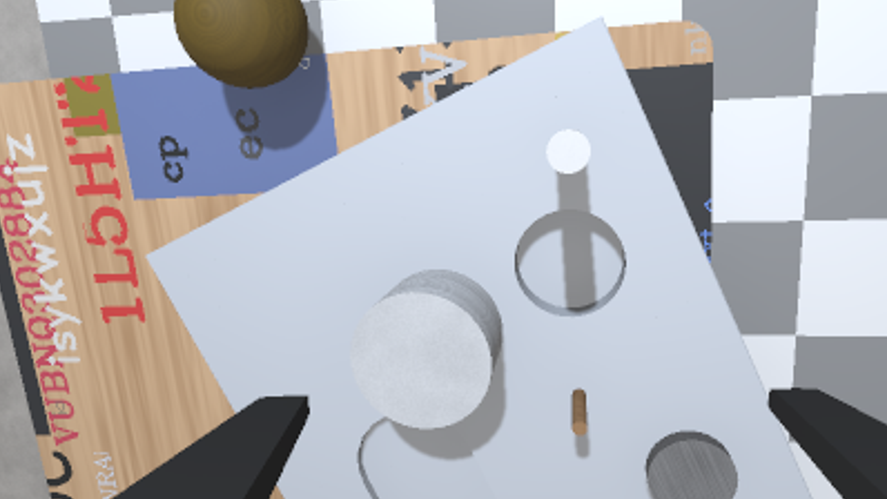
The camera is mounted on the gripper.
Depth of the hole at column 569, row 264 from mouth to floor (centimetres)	1
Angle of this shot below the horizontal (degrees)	72
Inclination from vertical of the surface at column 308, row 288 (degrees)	90
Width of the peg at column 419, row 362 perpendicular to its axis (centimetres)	5
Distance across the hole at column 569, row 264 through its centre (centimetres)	4
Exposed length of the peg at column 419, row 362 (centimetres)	3
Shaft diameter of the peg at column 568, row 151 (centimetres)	1
